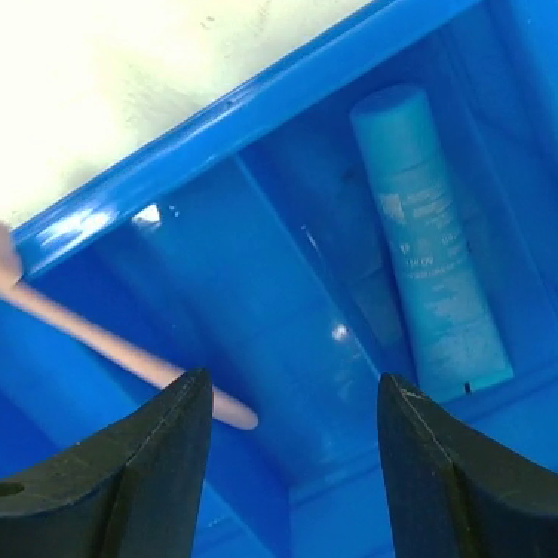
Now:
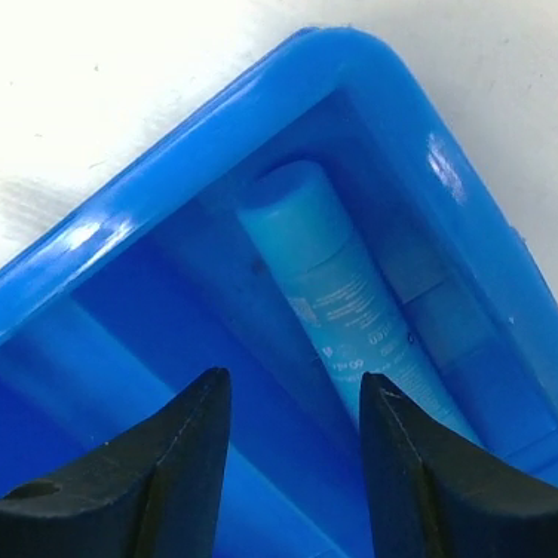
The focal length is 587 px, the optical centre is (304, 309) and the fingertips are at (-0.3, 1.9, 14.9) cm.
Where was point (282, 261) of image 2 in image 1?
[381, 161]
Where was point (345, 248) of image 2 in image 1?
[433, 158]
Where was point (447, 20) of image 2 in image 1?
out of view
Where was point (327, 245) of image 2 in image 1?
[420, 153]
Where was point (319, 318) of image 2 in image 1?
[406, 214]
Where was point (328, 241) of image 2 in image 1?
[421, 149]
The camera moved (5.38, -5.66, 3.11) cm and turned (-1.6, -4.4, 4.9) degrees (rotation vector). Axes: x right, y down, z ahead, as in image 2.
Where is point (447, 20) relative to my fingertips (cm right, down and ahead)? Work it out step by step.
Match in image 1: out of view, so can't triangulate
Depth: about 17.0 cm
Right of the camera = (x - centre x) * depth / focal length = (447 - 304) * 17.0 / 587 = 4.1 cm
Down from the camera = (y - centre y) * depth / focal length = (20 - 309) * 17.0 / 587 = -8.4 cm
Offset = (right, down, depth) - fingertips = (4.1, -8.4, 17.0) - (-0.3, 1.9, 14.9) = (4.4, -10.3, 2.1) cm
Between the fingers? no
